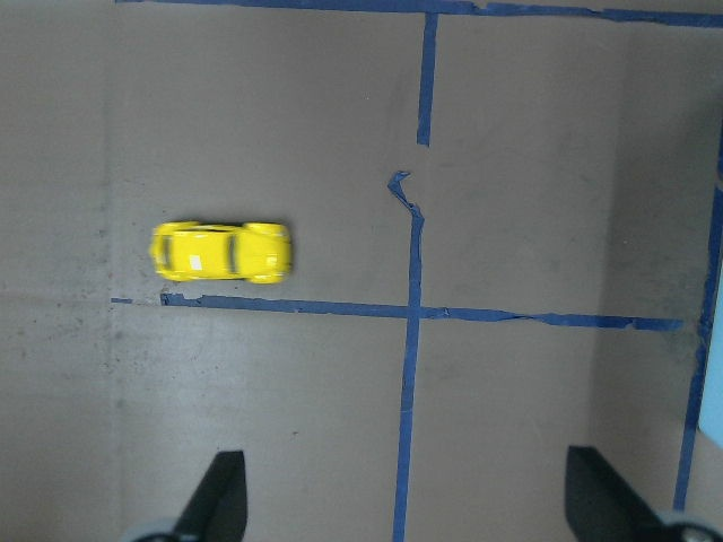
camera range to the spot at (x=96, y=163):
42.1 centimetres
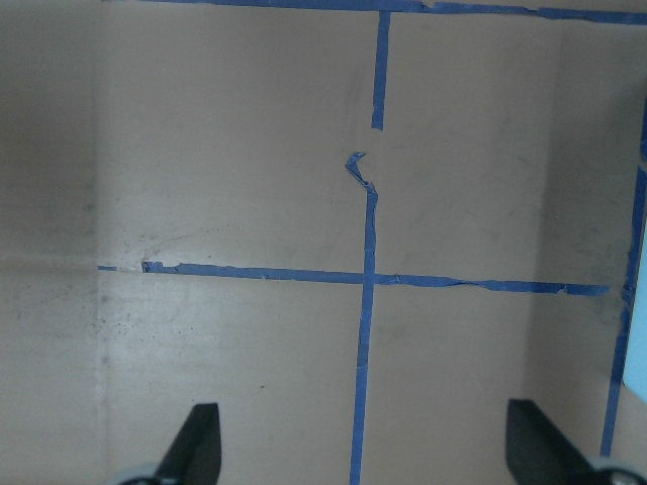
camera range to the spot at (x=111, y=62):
41.0 centimetres
